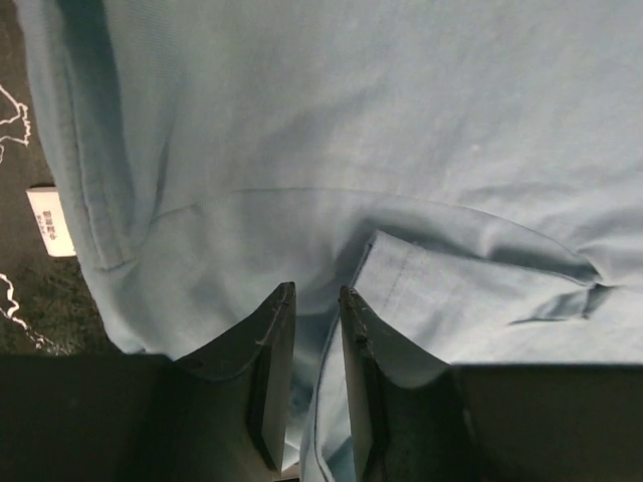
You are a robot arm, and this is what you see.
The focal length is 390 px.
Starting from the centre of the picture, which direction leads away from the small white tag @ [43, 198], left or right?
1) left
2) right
2
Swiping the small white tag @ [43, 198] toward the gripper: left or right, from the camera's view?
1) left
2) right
2
